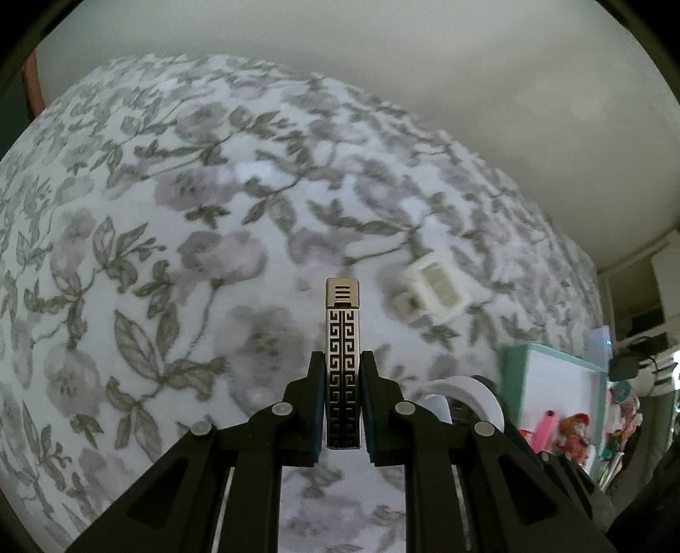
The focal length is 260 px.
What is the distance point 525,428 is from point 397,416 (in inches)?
8.55

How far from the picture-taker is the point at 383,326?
0.622 ft

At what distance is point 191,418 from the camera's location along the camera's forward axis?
5.20 inches

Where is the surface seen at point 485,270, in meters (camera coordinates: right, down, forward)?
(0.149, -0.023, 0.236)

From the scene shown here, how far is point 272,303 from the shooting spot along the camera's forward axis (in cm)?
17.2

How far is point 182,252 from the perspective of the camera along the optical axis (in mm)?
164

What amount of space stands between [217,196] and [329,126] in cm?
15.3

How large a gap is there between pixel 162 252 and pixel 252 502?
17.8 cm

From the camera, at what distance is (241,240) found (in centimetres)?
18.0

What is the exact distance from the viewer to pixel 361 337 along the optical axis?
18.2cm

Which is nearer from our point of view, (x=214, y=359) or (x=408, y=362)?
(x=214, y=359)

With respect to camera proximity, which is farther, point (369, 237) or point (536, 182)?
point (536, 182)

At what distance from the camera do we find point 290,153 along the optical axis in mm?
220

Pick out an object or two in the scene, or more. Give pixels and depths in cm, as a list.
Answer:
- patterned metal bar [342,361]: 11.2 cm
- floral bedspread [179,238]: 16.6 cm

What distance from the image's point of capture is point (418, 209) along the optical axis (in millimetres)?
236

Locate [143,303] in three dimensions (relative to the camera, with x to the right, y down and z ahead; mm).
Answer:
(-136, 8, 144)

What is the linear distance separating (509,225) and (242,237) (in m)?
0.318

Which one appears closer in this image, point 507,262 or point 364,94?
point 507,262
